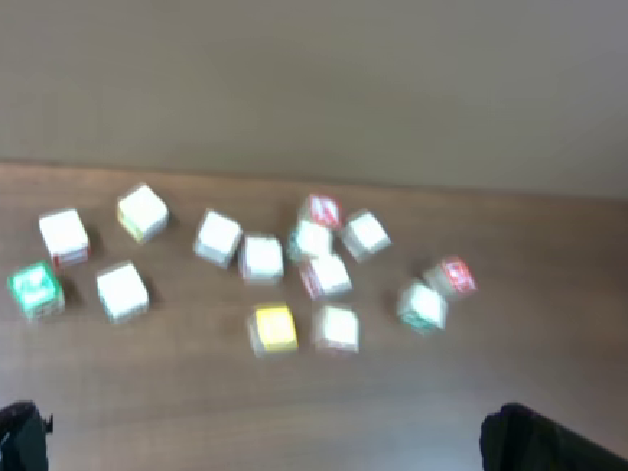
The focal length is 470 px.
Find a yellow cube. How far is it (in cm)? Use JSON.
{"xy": [270, 327], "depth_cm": 38.9}
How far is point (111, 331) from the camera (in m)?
0.377
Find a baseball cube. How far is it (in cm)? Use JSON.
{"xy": [143, 211], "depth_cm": 39.4}
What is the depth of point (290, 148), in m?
0.445
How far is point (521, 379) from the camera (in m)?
0.482
